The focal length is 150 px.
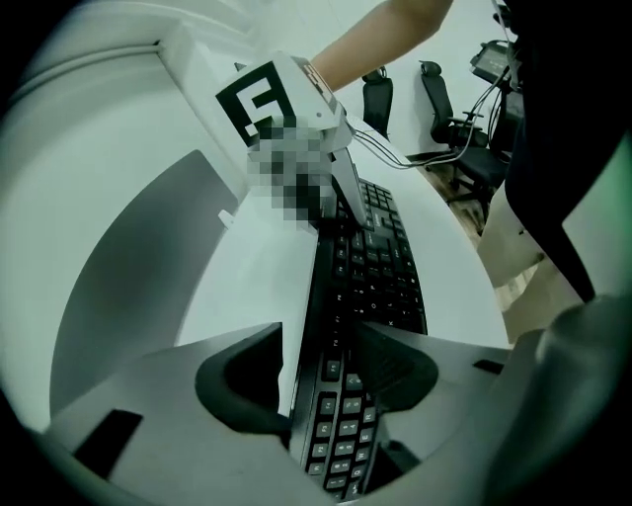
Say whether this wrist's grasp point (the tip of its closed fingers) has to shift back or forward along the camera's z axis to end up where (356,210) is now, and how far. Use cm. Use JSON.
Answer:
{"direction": "forward", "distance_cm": 6.5}

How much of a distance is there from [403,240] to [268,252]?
0.258 m

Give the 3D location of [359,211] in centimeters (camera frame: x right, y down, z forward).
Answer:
(5.3, -4.8, 17.6)

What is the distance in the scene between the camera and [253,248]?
1.118 ft

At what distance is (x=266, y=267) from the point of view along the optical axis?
29.1cm

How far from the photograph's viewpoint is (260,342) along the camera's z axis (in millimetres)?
68

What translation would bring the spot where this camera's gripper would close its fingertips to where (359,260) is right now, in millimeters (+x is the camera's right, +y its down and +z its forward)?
(37, -44, 44)

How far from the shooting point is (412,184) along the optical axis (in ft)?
0.974

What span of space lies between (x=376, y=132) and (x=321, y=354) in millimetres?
854

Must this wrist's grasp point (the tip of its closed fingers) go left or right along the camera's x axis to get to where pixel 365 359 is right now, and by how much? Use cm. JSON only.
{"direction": "right", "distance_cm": 2.1}

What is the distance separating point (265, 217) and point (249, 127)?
0.326 metres

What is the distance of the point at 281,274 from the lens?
268mm

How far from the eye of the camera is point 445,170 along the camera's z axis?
1245mm

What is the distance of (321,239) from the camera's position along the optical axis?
16.0 centimetres

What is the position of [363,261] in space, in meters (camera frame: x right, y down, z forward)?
(0.050, 0.011, 0.154)

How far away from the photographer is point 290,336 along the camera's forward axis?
196mm

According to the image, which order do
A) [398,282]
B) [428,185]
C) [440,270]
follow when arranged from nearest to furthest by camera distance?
[398,282] → [440,270] → [428,185]

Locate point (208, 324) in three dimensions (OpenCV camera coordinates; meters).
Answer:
(-0.222, 0.151, 0.251)

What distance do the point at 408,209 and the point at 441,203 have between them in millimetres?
76

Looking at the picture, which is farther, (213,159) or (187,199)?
(213,159)

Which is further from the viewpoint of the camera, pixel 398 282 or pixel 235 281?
pixel 235 281

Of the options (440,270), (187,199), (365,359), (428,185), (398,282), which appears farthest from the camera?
(187,199)

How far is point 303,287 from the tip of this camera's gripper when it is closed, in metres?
0.131

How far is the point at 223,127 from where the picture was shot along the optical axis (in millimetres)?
633

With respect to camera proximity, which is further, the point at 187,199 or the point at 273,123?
the point at 187,199

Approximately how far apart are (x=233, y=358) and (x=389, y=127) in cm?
201.4

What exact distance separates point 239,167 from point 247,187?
149mm
